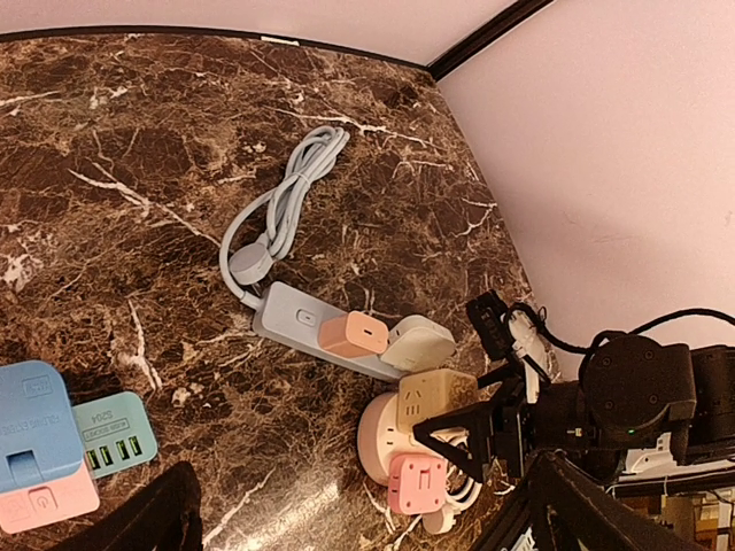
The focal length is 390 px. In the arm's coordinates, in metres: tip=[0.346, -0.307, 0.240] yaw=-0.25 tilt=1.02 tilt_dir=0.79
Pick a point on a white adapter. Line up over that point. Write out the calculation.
White adapter: at (419, 344)
Where the gripper would land: (173, 445)
Offset right in the image ~ 0.191 m
Offset up in the image ~ 0.095 m
Image right, in the arm's axes = (cos(yaw), sin(yaw)) = (cos(-0.25), sin(-0.25)) = (0.969, -0.247)
Image up, in the arm's axes = (-sin(yaw), cos(yaw)) = (0.247, 0.969)
Move = offset right * image right + offset up * image up = 0.191 * (0.969, -0.247) + 0.095 * (0.247, 0.969) = (0.209, 0.045) m
Goal = tip + move = (0.346, -0.307) + (0.209, 0.045) = (0.555, -0.262) m
Distance to move = sqrt(0.209**2 + 0.045**2) = 0.214 m
Lined up before the move (within 0.02 m)? 0.214 >= 0.02, so no
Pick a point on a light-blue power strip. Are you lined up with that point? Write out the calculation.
Light-blue power strip: at (113, 424)
Where the gripper would land: (173, 445)
Offset right in the image ~ -0.050 m
Offset up in the image ~ 0.010 m
Image right, in the arm's axes = (cos(yaw), sin(yaw)) = (cos(-0.25), sin(-0.25)) = (0.969, -0.247)
Image up, in the arm's axes = (-sin(yaw), cos(yaw)) = (0.247, 0.969)
Move = offset right * image right + offset up * image up = -0.050 * (0.969, -0.247) + 0.010 * (0.247, 0.969) = (-0.046, 0.022) m
Goal = tip + move = (0.346, -0.307) + (-0.046, 0.022) = (0.300, -0.285) m
Distance to move = sqrt((-0.046)**2 + 0.022**2) = 0.051 m
Lined up (within 0.02 m)? 0.051 >= 0.02, so no
